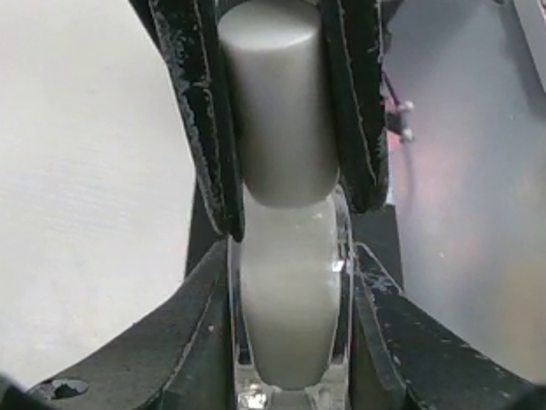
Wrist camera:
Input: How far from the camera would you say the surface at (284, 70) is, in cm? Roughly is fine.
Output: The camera is 10 centimeters from the surface at (284, 70).
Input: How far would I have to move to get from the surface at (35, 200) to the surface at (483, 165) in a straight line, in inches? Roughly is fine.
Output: Best guess: 16 inches.
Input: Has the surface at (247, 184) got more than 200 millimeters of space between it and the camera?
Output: No.
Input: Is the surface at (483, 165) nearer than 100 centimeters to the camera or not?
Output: Yes.
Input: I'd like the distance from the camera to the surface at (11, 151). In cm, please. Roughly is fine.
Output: Its depth is about 49 centimeters.
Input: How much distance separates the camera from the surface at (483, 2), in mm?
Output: 802 millimeters from the camera.
